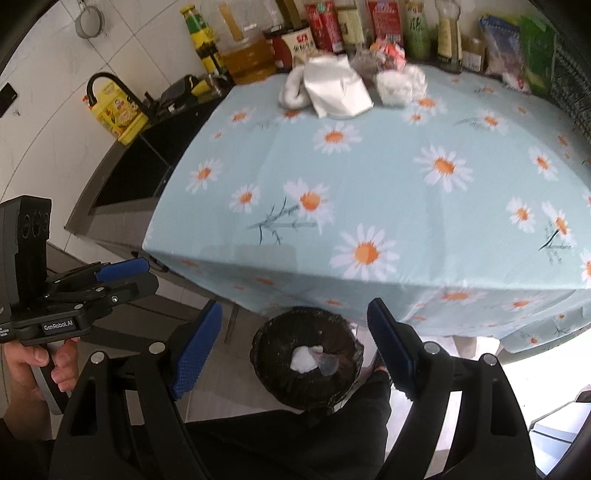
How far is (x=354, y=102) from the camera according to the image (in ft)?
0.78

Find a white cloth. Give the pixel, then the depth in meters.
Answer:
(293, 90), 0.256 meters

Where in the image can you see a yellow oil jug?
[114,114]

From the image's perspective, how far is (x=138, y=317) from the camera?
72.9cm

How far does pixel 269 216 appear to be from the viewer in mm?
225

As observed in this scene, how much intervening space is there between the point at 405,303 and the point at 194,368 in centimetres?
21.0

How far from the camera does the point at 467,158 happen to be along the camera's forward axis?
182mm

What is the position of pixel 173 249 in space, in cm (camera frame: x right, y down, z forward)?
(-14.6, 0.6, 25.1)

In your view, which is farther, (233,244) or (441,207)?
(233,244)

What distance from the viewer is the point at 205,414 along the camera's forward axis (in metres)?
0.91

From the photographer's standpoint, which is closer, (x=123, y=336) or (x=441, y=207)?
(x=441, y=207)

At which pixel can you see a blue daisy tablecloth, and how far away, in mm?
[369, 177], 208 mm

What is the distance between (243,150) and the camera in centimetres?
29.0

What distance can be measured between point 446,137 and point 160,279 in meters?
1.01

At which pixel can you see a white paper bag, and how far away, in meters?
[338, 88], 0.228 meters

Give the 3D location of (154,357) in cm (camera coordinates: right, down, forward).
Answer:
(-5.1, 4.2, 6.5)

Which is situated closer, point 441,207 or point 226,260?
point 441,207

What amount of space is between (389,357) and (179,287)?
103.8 centimetres

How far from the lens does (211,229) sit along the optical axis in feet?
0.79

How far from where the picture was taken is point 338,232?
194 millimetres

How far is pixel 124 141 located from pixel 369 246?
0.80m
